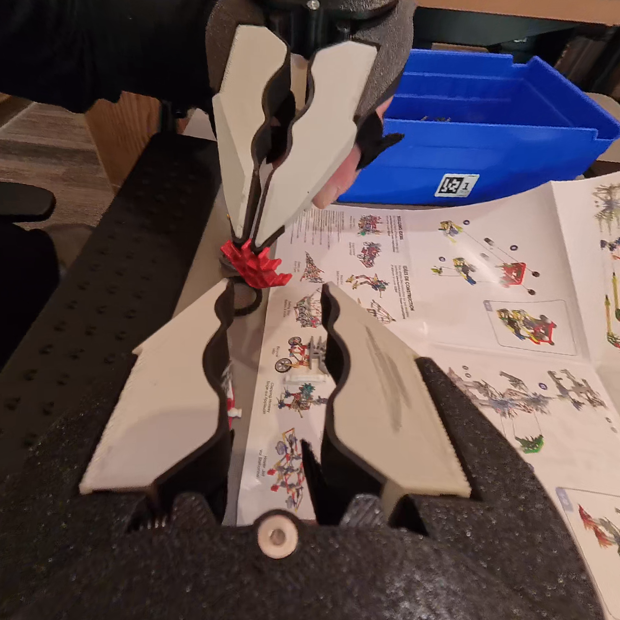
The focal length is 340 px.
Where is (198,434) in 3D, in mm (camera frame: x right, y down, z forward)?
(-24, 27, 68)

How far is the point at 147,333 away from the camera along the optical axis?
0.261 m

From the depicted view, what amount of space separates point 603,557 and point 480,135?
13.87 inches

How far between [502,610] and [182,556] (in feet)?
0.144

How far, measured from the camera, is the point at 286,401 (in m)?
0.257

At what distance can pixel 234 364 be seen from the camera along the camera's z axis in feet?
0.897

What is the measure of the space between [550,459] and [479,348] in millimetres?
96

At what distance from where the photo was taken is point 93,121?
69.2 centimetres

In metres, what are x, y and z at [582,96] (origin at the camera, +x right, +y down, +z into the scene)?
(0.305, -0.242, 0.427)

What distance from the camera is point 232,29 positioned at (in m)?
0.153

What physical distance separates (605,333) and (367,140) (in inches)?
11.50

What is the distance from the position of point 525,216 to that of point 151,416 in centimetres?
41.7

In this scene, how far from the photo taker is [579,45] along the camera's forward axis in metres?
2.196

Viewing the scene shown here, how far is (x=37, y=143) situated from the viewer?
66.49 inches

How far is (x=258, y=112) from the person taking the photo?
140 mm

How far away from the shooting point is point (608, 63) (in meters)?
0.907

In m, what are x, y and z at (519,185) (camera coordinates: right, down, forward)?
(0.237, -0.143, 0.424)
